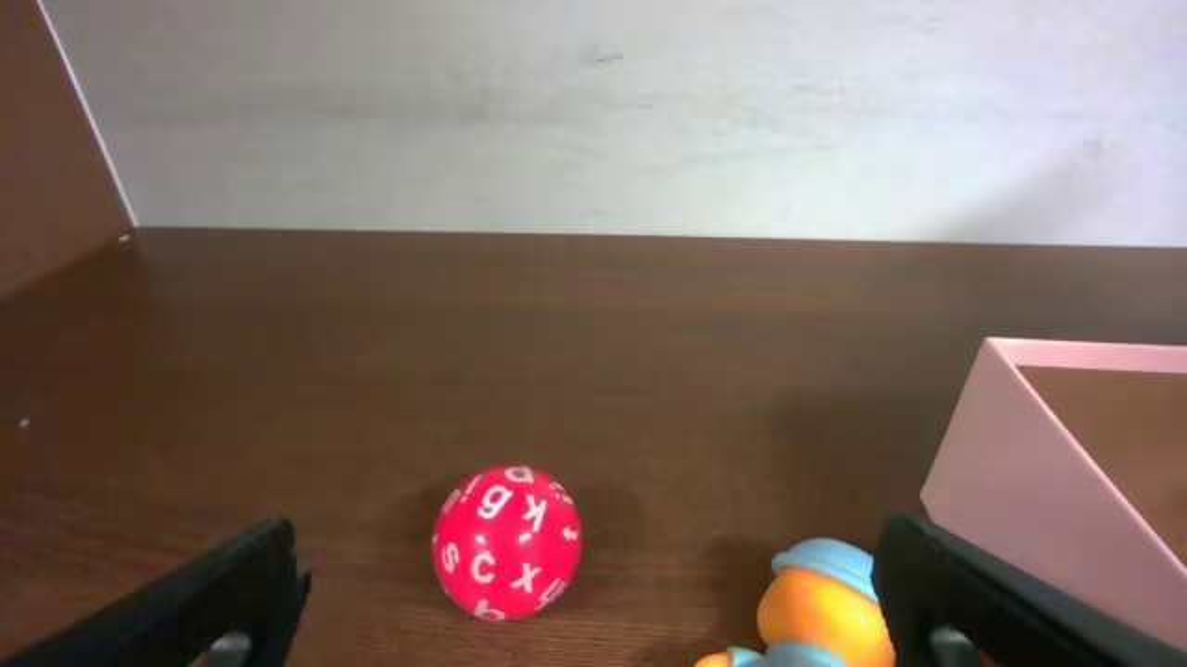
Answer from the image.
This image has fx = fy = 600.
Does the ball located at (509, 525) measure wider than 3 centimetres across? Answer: yep
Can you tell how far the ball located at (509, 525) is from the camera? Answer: 23.9 centimetres
